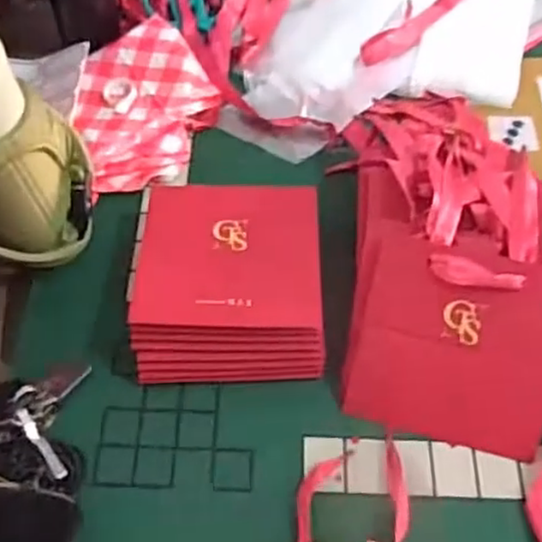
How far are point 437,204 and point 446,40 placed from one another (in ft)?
0.924

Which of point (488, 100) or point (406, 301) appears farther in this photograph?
point (488, 100)

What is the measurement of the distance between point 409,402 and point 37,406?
273mm

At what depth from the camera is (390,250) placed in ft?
1.627

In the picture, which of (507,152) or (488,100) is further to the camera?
(488,100)

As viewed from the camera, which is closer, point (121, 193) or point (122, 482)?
point (122, 482)

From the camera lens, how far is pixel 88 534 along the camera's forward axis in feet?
1.505

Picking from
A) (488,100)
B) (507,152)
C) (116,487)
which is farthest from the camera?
(488,100)

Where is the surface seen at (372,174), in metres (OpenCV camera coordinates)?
(0.081, -0.077, 0.547)

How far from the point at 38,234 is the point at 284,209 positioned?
19.9 centimetres

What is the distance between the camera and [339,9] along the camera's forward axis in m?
0.750

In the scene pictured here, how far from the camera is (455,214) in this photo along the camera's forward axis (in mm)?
508

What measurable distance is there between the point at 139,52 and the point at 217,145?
12.5cm

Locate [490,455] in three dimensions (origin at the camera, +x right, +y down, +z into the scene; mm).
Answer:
(158, 133, 491)

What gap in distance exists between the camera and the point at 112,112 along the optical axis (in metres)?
0.641

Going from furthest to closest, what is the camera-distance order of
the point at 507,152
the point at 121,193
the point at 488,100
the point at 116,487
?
the point at 488,100, the point at 121,193, the point at 507,152, the point at 116,487

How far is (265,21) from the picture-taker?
0.736 m

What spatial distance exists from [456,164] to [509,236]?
3.02 inches

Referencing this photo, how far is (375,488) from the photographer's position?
0.474 m

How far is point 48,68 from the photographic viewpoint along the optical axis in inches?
27.39

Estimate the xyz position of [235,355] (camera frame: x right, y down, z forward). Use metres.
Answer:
(-0.027, 0.063, 0.506)

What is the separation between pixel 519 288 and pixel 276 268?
0.177 metres

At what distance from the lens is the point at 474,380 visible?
49.3 centimetres
